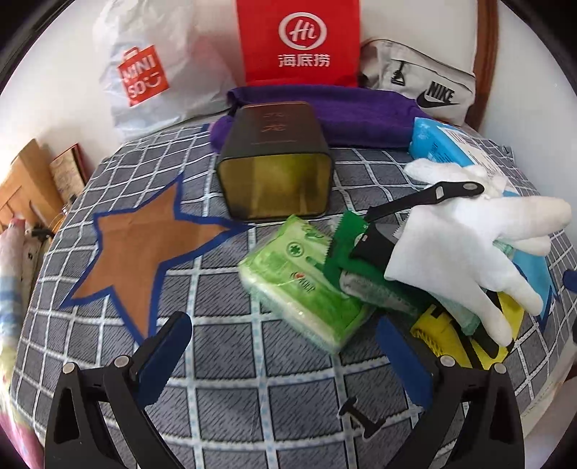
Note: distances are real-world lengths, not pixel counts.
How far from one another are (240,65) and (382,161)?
0.351 meters

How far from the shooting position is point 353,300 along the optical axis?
109 mm

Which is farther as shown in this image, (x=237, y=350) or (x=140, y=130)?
(x=140, y=130)

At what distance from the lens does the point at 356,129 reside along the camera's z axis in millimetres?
224

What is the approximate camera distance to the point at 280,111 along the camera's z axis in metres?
0.176

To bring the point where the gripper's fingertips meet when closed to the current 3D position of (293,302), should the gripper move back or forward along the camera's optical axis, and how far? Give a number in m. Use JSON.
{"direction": "back", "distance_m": 0.020}

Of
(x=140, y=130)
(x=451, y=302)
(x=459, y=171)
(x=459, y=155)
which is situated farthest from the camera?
(x=140, y=130)

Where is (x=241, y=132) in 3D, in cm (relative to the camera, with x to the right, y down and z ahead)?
(-3.4, -9.2, 15.3)

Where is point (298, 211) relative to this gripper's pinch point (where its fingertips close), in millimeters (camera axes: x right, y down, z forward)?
(11, -66, 44)

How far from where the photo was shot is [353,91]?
0.341 m

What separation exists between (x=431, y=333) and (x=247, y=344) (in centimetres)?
10.4

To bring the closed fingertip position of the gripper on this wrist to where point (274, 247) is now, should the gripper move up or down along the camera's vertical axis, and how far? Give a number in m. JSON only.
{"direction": "up", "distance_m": 0.037}

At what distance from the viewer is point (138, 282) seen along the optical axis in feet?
0.479

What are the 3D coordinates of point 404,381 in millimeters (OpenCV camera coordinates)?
(50, 55, 71)

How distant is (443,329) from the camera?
0.302 feet

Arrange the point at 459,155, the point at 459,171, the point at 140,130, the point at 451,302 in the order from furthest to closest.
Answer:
the point at 140,130 > the point at 459,155 > the point at 459,171 > the point at 451,302

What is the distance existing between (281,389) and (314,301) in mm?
54

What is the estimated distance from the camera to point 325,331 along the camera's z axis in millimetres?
104

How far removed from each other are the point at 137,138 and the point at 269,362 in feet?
1.450

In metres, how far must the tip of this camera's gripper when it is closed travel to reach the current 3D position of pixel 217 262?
0.061

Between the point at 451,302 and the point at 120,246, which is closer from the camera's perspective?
the point at 451,302

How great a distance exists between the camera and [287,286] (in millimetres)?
114

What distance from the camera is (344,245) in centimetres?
11.8

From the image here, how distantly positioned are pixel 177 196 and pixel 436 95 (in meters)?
0.550

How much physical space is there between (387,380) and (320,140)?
6.36 inches

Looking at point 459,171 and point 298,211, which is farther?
point 298,211

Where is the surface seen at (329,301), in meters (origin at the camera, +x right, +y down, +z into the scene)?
(0.023, 0.026, 0.109)
